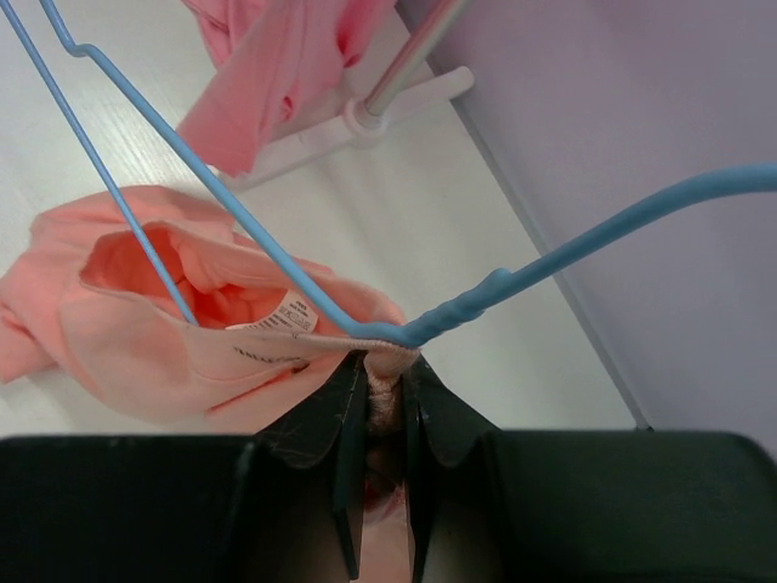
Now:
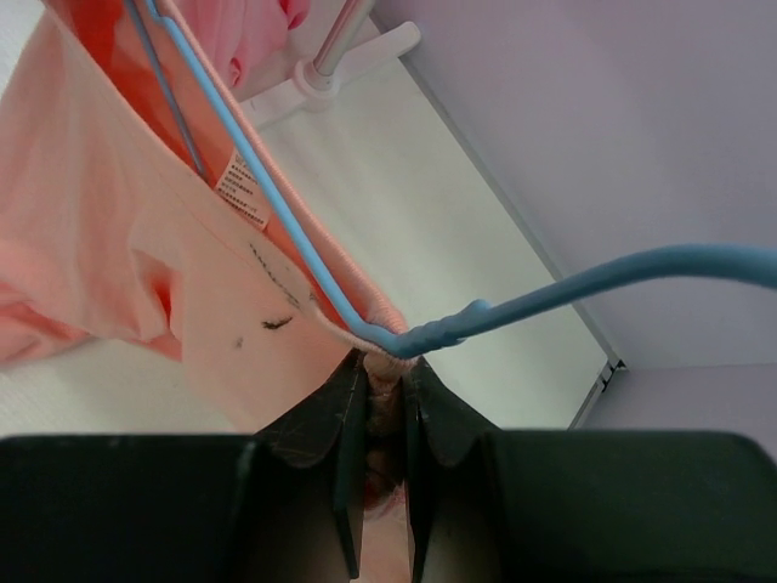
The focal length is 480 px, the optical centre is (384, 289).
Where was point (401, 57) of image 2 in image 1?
[452, 100]
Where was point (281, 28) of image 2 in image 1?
[335, 68]
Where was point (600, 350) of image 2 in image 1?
[629, 415]
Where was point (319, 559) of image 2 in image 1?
on the gripper
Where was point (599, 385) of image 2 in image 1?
hidden
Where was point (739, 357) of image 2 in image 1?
out of view
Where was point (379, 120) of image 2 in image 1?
[423, 161]
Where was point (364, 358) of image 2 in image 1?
on the gripper
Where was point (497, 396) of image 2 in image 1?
hidden
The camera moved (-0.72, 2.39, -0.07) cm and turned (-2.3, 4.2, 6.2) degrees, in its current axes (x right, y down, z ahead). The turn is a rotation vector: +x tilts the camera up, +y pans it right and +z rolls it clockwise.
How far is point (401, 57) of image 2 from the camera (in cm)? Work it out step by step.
Same point in image 1: (452, 100)
Lens distortion: small
With the camera's turn undone = (452, 100) rotated by (2.3, -4.2, -6.2) degrees = (395, 74)
Shift in y = 74 - 57 = 17 px
Pixels from centre = 74 - 289 = -215 px
Depth = (focal length * move down - pixels from centre * move ahead) / shift = (480 * 2.39 - (-215) * (-0.07)) / 17 = (1147.2 - 15.05) / 17 = 1132.15 / 17 = 66.6 cm
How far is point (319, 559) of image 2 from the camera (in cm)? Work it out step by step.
Same point in image 1: it moves with the camera, so can't triangulate
Depth ≈ 6.6 cm
